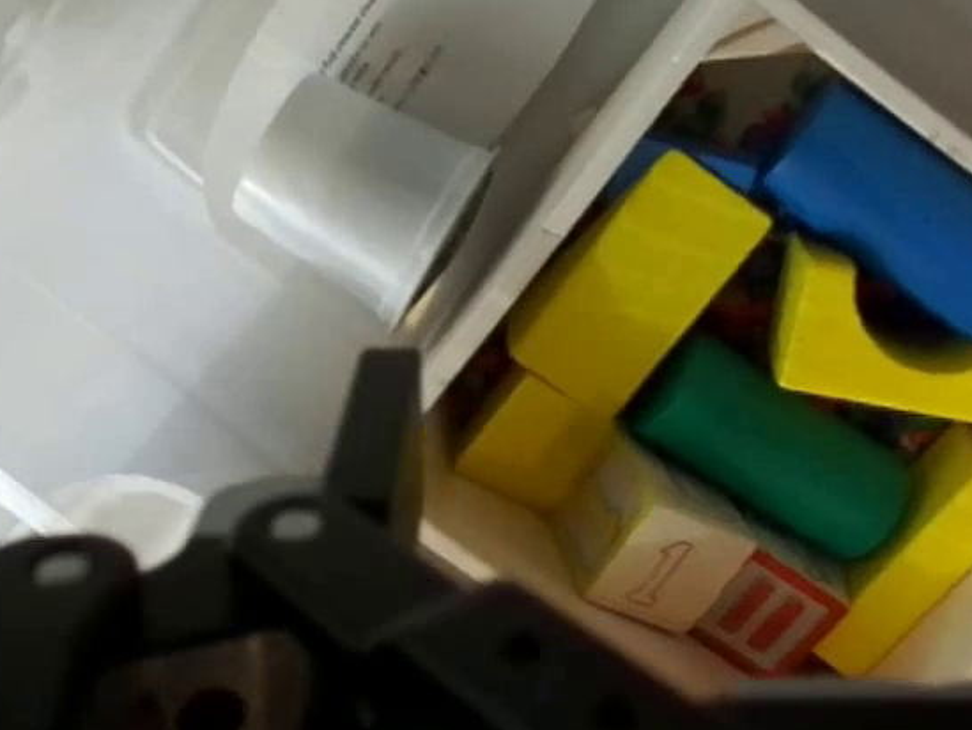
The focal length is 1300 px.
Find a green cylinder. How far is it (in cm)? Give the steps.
Location: (769, 445)
Endpoints: (660, 378), (898, 535)
Apparent span = sqrt((898 - 660)**2 + (535 - 378)**2) = 285 px
Actual span ~ 6.6 cm
Distance = focal length * actual span / apparent span = 1300 * 6.6 / 285 = 30.1 cm
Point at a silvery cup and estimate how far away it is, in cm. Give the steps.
Location: (363, 181)
Endpoints: (262, 133), (449, 241)
Apparent span = sqrt((449 - 262)**2 + (241 - 133)**2) = 216 px
Actual span ~ 4.7 cm
Distance = focal length * actual span / apparent span = 1300 * 4.7 / 216 = 28.3 cm
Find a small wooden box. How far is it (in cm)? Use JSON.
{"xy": [602, 144], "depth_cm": 25.2}
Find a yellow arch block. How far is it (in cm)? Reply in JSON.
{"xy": [841, 332], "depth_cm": 28.4}
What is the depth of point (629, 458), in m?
0.295
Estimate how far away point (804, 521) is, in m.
0.300
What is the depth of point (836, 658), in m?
0.304
